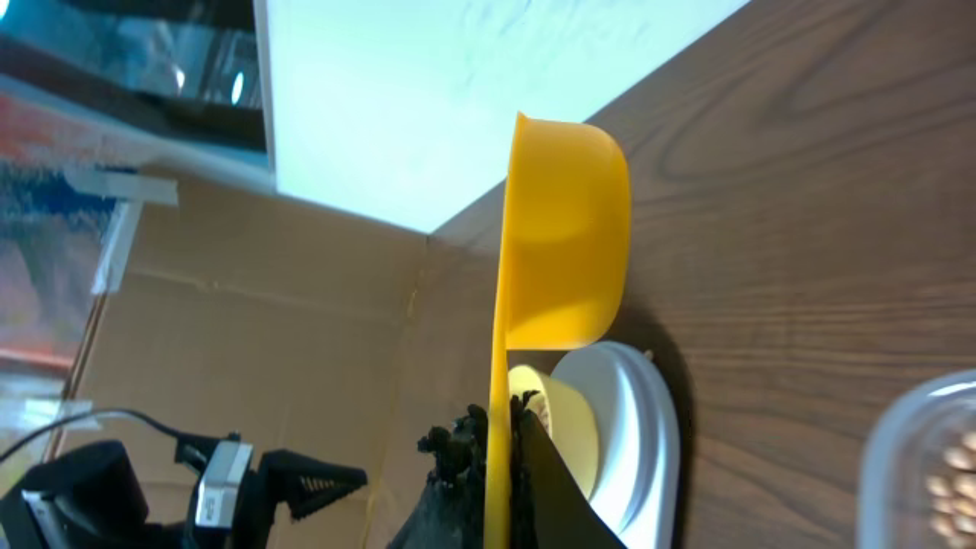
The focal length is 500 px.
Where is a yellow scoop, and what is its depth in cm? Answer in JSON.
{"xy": [568, 189], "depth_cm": 11.0}
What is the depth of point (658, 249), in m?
0.397
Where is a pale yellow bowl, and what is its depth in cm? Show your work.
Location: (560, 406)
Edges: (526, 366), (597, 464)
Size in the image = √((597 - 526)² + (464 - 366)²) = 121 px
Physical size ≈ 8.6 cm
Depth = focal length · physical size / size in the image = 500 · 8.6 / 121 = 35.5 cm
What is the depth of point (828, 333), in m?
0.255
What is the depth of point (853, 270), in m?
0.251
